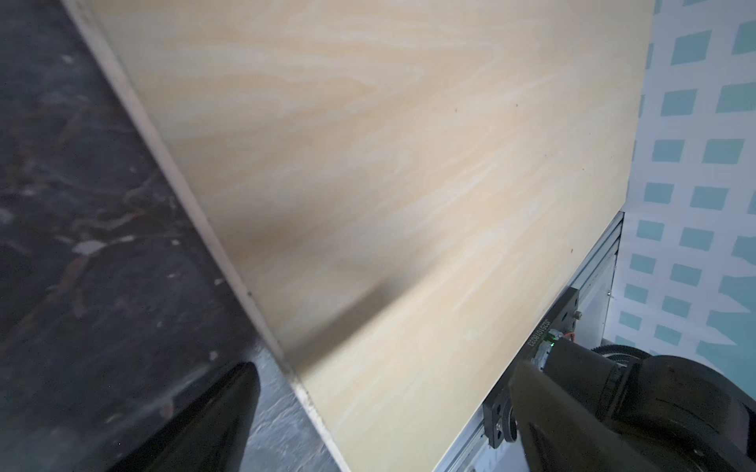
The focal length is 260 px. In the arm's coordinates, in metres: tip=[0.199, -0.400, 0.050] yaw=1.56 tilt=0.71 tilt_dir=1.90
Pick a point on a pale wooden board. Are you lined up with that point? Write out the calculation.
Pale wooden board: pixel (392, 151)
Going straight down, the gripper lands at: (344, 341)
Gap right in the image ≈ 0.022 m
Gap up in the image ≈ 0.074 m
Image right, in the arm's axes = (cos(yaw), sin(yaw)) = (cos(1.56), sin(1.56)) = (0.011, 1.000)
Image up, in the arm's axes = (-sin(yaw), cos(yaw)) = (-1.000, 0.011)
Move = gap right · image right + gap up · image up = 0.022 · (0.011, 1.000) + 0.074 · (-1.000, 0.011) = (-0.074, 0.023) m
Target = tip + move = (0.199, -0.400) + (-0.074, 0.023) = (0.125, -0.377) m
Length of the move = √((-0.074)² + 0.023²) = 0.077 m
Lined up (within 0.02 m)? 0.077 ≥ 0.02, so no
